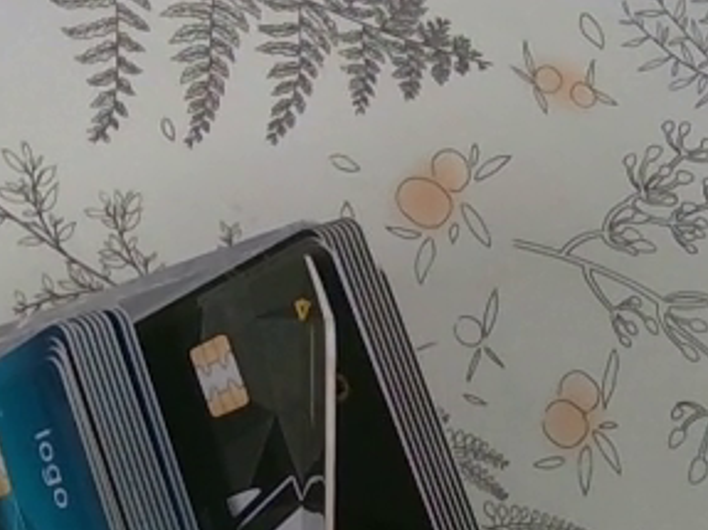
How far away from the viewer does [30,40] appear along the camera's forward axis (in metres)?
0.211

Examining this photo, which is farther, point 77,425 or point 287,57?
point 287,57

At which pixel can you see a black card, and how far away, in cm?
(238, 467), 13.9 cm

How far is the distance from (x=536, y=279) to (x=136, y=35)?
10.3 centimetres

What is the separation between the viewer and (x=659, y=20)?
0.241 m

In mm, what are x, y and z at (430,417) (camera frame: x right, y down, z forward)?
(10, 20, 129)

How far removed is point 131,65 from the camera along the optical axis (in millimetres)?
213

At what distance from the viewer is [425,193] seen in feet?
0.721

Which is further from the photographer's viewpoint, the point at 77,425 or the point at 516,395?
the point at 516,395

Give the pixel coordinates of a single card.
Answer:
(326, 417)

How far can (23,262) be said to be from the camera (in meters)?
0.199

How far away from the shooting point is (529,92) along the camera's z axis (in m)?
0.230

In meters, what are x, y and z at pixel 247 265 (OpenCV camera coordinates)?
(-0.015, 0.000, 0.138)

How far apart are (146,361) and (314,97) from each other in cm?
9.7

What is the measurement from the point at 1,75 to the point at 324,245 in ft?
0.367

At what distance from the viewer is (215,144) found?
21.3 cm

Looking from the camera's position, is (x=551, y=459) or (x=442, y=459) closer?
(x=442, y=459)

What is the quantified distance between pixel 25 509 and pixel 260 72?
4.47 inches

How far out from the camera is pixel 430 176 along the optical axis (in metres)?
0.221
